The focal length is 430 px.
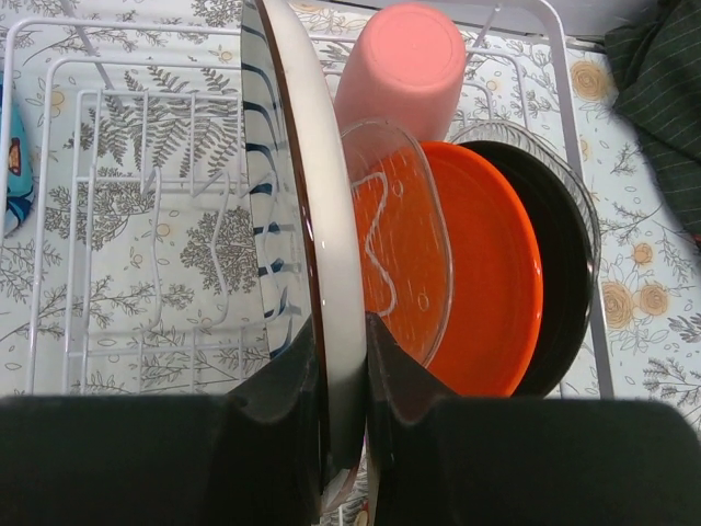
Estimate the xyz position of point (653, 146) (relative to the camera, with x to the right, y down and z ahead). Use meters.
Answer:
(0.265, -0.106, 0.372)

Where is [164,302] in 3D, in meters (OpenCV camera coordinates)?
(-0.127, 0.024, 0.292)

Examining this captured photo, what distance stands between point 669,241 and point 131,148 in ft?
1.458

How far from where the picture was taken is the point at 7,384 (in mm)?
266

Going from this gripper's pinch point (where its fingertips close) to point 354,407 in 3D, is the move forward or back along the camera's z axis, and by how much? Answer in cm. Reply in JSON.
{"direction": "back", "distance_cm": 4.9}

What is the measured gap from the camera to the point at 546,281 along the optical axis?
7.19 inches

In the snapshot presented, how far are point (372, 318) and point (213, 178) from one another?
0.217m

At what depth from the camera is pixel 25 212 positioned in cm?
27.9

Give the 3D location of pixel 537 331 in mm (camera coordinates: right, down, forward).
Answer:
(73, 25, 167)

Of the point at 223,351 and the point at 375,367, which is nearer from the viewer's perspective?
the point at 375,367

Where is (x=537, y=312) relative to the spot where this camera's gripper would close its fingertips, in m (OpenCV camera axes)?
(0.074, -0.002, 0.018)

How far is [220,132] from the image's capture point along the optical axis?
31.8cm

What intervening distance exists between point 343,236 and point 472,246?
11.3 cm

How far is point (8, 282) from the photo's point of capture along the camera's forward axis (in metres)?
0.276

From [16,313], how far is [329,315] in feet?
0.905

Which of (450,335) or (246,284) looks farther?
(246,284)

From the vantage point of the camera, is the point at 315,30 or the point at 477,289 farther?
the point at 315,30

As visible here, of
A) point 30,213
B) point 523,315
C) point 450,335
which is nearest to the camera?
point 523,315

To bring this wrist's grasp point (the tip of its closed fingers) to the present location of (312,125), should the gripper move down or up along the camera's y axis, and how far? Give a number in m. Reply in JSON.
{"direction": "up", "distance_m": 0.052}

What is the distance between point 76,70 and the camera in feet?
1.005

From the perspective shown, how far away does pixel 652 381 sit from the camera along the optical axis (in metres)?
0.347

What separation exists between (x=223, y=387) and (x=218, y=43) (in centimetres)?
25.7

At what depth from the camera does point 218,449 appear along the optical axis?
0.036 metres

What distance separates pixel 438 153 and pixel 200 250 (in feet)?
0.588

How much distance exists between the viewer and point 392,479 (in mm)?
58

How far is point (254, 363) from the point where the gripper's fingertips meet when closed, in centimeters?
16.6

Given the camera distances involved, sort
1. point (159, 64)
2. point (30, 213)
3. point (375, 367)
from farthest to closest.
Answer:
point (159, 64)
point (30, 213)
point (375, 367)
